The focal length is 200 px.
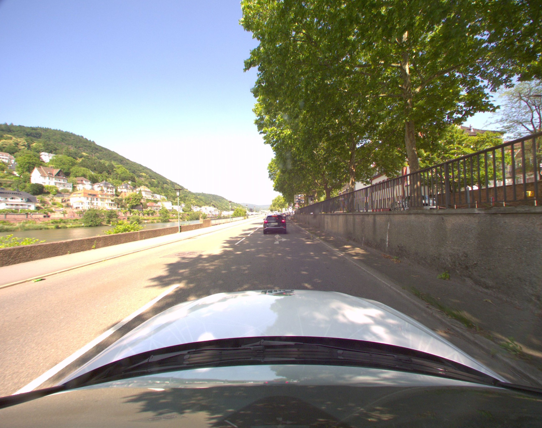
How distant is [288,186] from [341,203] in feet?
93.8

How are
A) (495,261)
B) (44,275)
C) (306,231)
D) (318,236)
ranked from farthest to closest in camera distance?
(306,231) > (318,236) > (44,275) > (495,261)

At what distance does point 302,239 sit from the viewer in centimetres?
1176

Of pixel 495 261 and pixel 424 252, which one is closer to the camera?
pixel 495 261

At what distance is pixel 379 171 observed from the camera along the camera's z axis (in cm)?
2749

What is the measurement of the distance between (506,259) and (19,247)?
13.9 meters

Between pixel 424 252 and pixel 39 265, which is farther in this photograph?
pixel 39 265

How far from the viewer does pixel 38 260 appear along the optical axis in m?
8.05

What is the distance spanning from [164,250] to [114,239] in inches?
194

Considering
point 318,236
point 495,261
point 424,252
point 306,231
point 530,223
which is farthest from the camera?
point 306,231

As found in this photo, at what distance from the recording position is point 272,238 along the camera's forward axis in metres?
12.4

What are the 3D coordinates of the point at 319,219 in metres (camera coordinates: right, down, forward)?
(3.82, 0.54, 17.35)

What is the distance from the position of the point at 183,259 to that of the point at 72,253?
6639 mm

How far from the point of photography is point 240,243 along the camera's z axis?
416 inches

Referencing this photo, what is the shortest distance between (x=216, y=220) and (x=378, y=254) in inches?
1130

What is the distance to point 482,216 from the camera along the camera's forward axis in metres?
3.43

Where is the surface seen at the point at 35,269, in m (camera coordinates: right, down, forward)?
(-7.63, 1.80, 6.46)

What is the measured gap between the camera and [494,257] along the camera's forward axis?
326cm

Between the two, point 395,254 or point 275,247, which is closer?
point 395,254

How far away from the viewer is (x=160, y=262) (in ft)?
22.3

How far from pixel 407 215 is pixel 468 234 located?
175 cm

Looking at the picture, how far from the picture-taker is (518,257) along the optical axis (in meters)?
2.92

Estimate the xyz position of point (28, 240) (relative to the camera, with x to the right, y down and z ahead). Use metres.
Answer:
(-10.85, 1.20, 8.95)
